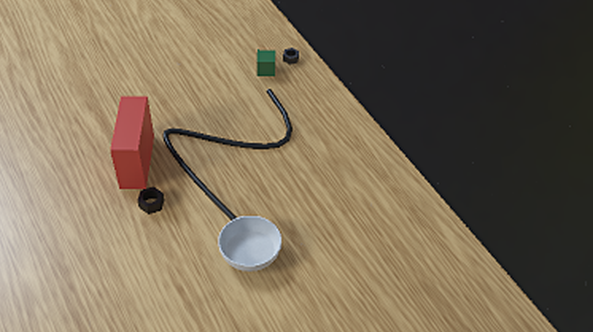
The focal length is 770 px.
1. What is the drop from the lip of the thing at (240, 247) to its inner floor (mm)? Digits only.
17
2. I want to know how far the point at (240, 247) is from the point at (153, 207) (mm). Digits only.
109
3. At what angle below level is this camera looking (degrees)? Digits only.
48
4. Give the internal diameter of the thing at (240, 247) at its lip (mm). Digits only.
63
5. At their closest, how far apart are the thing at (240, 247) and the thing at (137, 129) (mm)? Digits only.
115
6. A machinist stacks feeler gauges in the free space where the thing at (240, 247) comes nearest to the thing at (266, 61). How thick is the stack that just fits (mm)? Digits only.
244
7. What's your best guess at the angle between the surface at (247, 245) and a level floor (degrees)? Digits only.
0
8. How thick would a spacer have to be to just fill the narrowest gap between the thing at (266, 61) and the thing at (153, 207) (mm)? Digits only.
226
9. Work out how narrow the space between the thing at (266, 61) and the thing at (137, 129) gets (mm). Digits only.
161
